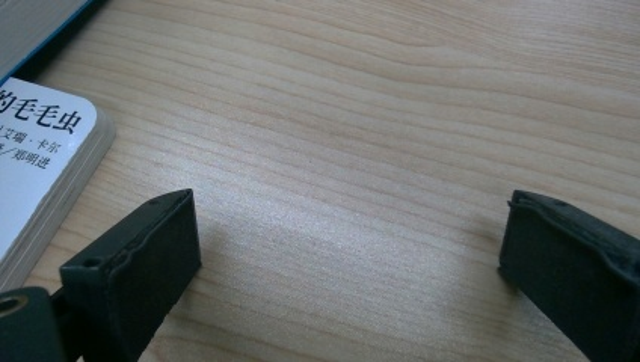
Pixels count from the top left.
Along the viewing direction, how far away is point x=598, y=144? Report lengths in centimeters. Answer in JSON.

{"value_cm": 11}

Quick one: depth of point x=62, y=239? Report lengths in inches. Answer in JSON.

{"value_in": 4}

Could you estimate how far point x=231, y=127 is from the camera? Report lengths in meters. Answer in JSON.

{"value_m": 0.12}

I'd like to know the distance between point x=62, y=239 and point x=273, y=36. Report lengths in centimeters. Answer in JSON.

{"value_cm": 10}

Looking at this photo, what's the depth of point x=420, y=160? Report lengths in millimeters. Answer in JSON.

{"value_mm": 110}

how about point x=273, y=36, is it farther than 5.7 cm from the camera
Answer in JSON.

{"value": true}

